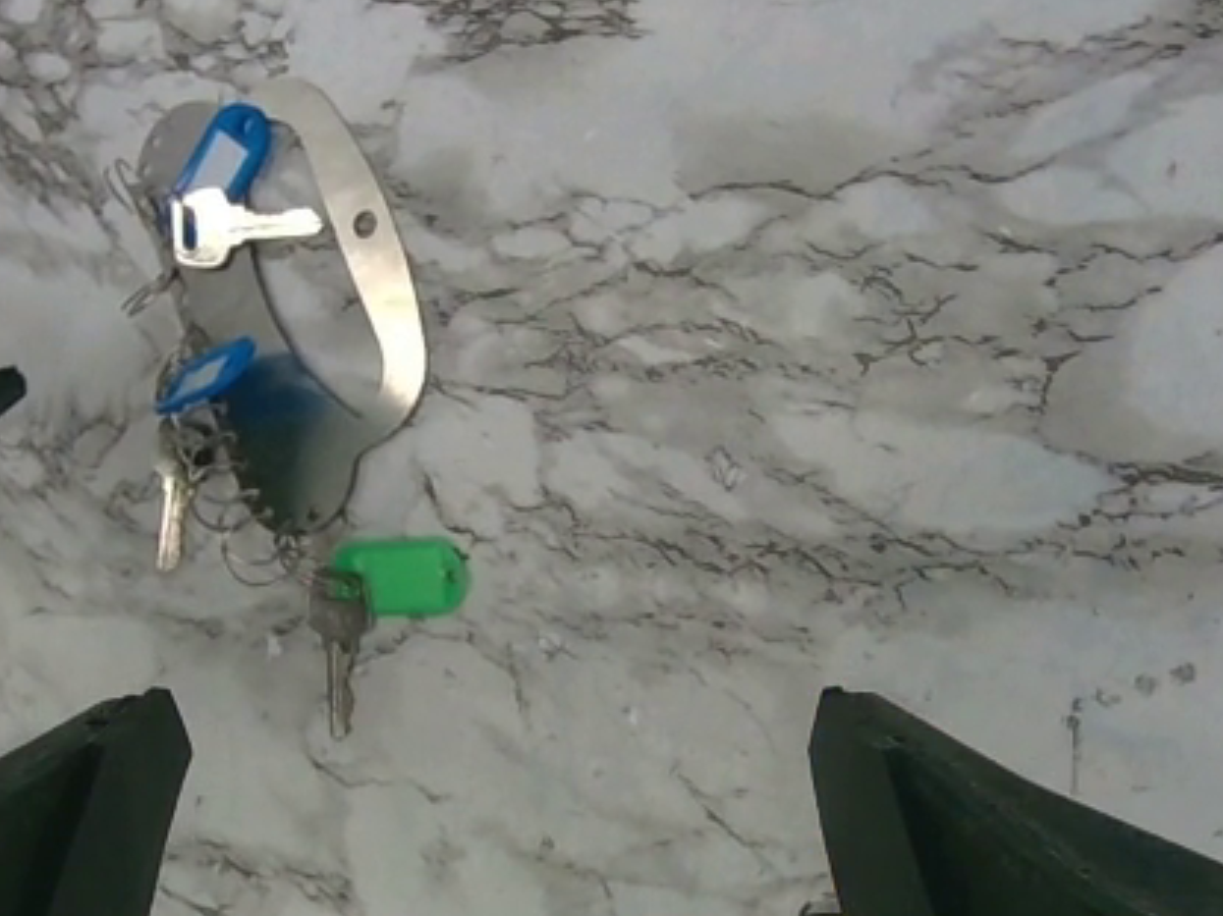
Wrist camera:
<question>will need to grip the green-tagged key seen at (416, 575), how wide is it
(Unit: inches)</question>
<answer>Somewhere near 0.9 in.</answer>
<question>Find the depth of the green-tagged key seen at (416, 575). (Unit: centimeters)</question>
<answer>Roughly 33.7 cm.</answer>
